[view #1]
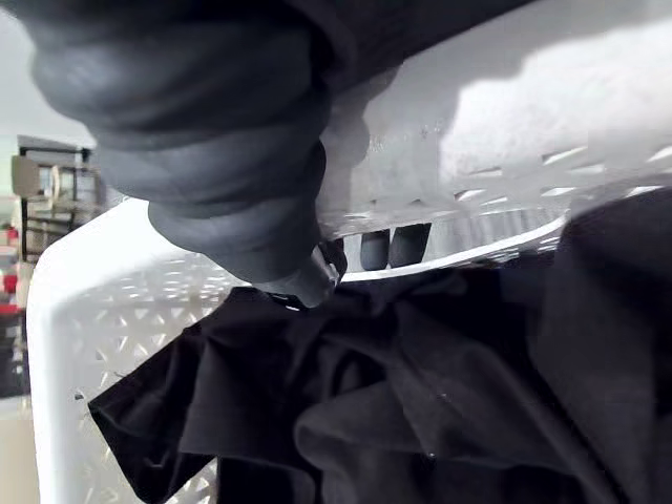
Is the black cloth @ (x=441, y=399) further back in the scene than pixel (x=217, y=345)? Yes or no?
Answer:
no
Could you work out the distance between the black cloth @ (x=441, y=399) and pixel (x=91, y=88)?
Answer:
about 132 mm
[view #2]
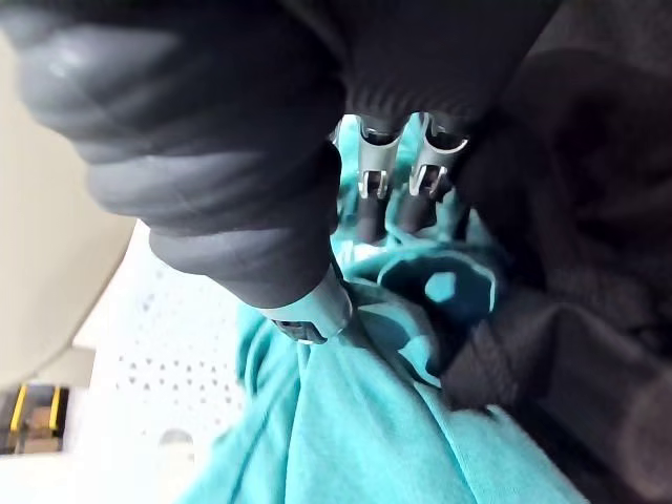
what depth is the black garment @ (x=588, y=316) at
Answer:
about 114 mm
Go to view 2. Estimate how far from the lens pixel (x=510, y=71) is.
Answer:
about 73 mm
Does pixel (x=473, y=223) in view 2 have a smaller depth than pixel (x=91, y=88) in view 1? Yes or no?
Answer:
no
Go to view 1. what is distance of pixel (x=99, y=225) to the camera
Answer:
about 120 mm
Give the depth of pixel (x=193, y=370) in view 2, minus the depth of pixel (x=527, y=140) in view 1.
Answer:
135 mm
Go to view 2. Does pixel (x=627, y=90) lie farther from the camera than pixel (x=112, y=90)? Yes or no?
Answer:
yes
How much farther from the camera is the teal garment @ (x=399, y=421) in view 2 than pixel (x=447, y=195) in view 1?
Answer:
29 mm
